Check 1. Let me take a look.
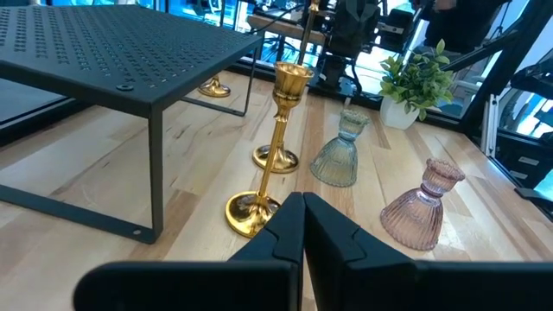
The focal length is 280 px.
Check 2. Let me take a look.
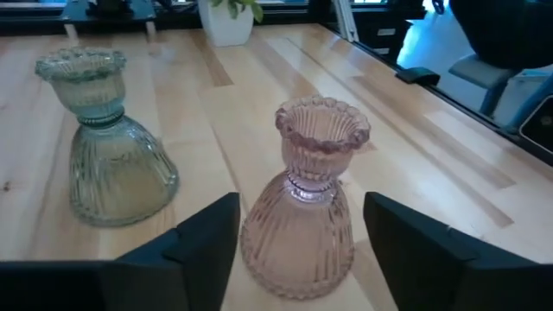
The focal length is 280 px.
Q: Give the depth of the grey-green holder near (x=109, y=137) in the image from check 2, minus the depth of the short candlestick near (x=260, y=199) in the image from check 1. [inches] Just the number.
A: -5.3
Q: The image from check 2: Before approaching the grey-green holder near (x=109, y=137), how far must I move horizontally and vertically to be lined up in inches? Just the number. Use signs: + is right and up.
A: -4.3, 0.4
